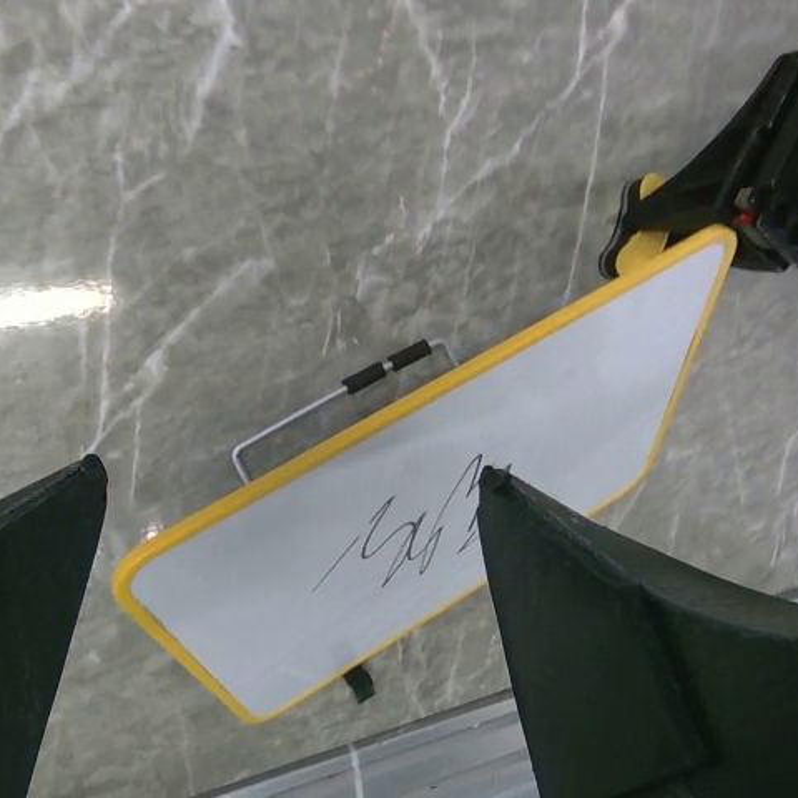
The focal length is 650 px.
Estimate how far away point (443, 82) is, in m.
0.404
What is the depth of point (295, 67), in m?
0.380
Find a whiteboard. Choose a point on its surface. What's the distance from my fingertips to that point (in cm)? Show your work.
Where the fingertips would meet: pixel (289, 480), depth: about 14.9 cm
Whiteboard: pixel (301, 574), depth: about 28.6 cm
Forward = object depth - fingertip depth = 28.6 - 14.9 = 13.7 cm
Right of the fingertips: about 0.0 cm
Down from the fingertips: about 5.8 cm
Total distance = sqrt(forward^2 + right^2 + down^2) = sqrt(13.7^2 + 0.0^2 + 5.8^2) = 14.9 cm
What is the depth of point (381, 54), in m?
0.393
